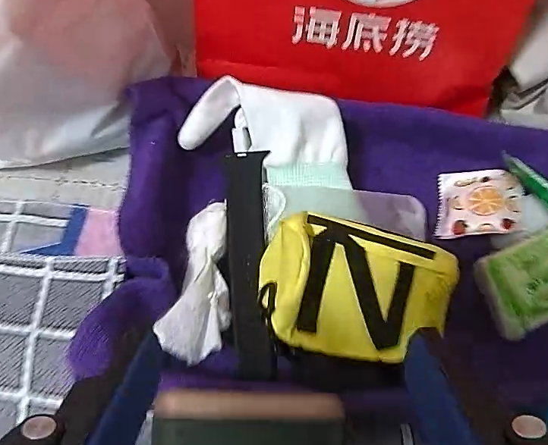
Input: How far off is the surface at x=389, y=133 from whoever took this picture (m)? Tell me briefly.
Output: 0.331 meters, roughly.
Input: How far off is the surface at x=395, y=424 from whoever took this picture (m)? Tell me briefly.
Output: 0.232 meters, roughly.
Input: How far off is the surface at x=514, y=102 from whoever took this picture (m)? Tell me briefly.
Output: 0.365 meters, roughly.
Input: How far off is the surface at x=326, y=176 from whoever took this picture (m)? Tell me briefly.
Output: 0.280 meters, roughly.
